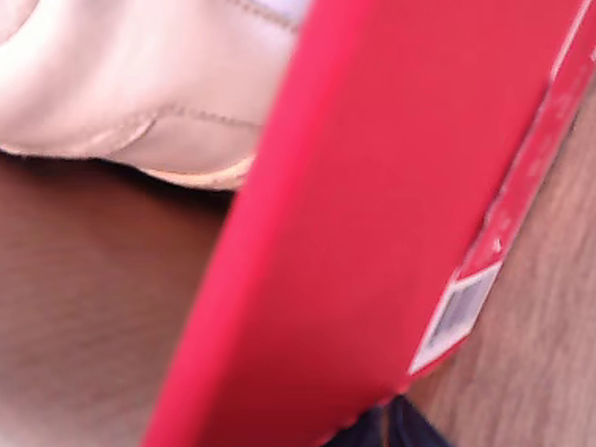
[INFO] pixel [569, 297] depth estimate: 0.165 m
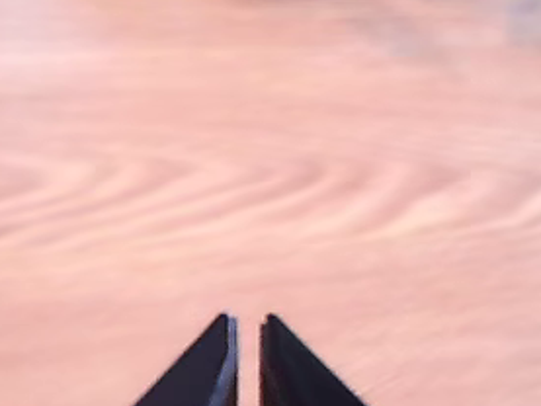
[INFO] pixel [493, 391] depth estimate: 0.242 m
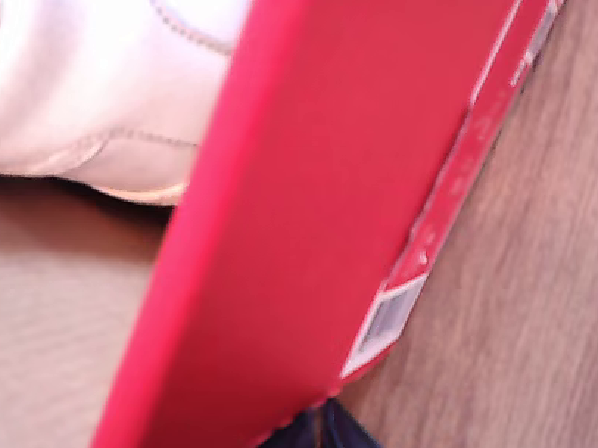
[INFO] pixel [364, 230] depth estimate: 0.108 m
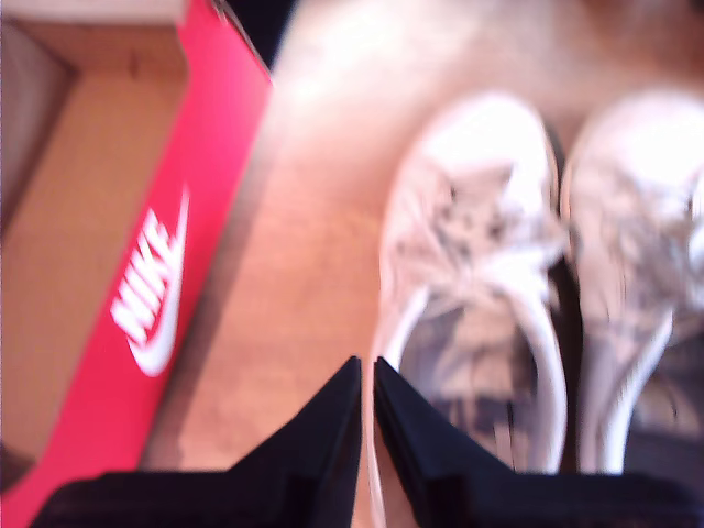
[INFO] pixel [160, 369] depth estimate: 0.310 m
